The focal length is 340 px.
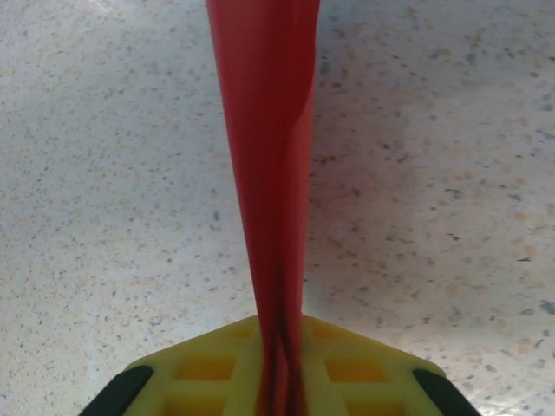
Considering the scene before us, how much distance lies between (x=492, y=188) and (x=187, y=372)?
109 mm

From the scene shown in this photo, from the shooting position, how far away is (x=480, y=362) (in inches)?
4.53

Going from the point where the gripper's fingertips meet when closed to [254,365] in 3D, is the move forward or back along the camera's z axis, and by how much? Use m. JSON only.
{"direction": "back", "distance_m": 0.027}

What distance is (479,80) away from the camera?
0.115 metres

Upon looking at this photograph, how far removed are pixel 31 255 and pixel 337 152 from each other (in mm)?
253

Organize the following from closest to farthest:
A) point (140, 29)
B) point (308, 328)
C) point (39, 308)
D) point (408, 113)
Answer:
point (308, 328) < point (408, 113) < point (140, 29) < point (39, 308)

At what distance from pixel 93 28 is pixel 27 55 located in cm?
8.4

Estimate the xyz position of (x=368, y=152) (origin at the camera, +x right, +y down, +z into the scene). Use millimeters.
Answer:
(36, -22, 134)

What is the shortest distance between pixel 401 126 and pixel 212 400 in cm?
11.1

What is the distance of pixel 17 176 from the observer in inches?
10.55

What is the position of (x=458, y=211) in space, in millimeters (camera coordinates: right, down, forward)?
(64, 2, 118)

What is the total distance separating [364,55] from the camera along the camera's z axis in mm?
134

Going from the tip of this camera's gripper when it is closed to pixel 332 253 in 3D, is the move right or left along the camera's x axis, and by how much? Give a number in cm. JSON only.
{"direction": "right", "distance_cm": 2.2}

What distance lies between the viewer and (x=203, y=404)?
0.059 metres

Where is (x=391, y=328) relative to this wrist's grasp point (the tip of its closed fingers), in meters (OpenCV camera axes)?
(0.043, 0.013, 0.036)

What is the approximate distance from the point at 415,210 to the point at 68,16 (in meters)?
0.261

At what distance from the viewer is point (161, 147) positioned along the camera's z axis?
189mm

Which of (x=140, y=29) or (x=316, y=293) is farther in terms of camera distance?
(x=140, y=29)

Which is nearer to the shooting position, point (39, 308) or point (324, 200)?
point (324, 200)

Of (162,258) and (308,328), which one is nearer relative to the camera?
(308,328)

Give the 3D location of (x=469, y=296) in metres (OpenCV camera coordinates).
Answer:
(0.067, 0.031, 0.117)

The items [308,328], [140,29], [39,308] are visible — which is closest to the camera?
[308,328]

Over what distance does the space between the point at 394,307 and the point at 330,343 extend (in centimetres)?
6.6

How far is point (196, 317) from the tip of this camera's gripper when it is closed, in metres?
0.098

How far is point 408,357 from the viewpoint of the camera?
67 mm

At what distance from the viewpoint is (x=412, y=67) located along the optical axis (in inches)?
4.94

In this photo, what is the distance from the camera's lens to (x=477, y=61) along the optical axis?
0.378 feet
